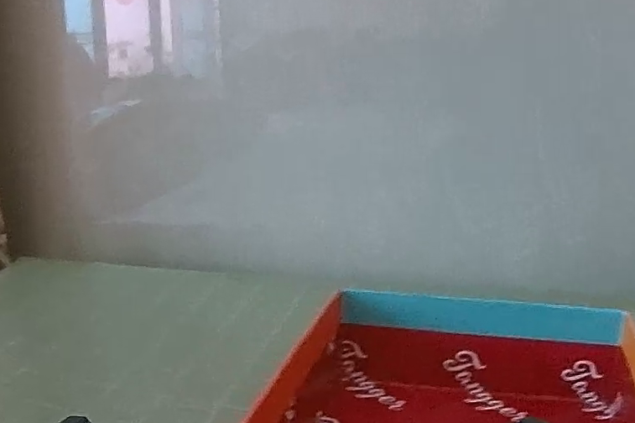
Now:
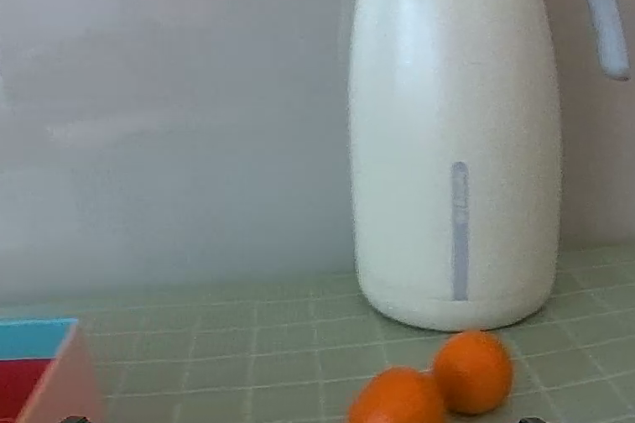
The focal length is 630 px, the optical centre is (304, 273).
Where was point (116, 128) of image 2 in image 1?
[558, 147]
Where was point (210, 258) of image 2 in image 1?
[618, 277]
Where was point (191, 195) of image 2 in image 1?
[614, 219]
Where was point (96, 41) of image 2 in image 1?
[550, 64]
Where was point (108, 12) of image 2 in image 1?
[564, 40]
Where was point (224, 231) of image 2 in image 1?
out of view
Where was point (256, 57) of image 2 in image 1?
out of view
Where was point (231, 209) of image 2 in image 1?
out of view
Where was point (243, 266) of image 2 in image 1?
out of view
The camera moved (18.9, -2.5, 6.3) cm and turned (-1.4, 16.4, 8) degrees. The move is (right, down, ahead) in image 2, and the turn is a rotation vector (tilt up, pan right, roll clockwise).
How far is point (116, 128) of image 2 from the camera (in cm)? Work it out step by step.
In image 1: (558, 147)
Lens distortion: too large to triangulate
Estimated depth ≈ 44.9 cm
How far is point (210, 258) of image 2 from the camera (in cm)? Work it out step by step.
In image 1: (618, 277)
Lens distortion: too large to triangulate
Estimated depth ≈ 48.5 cm
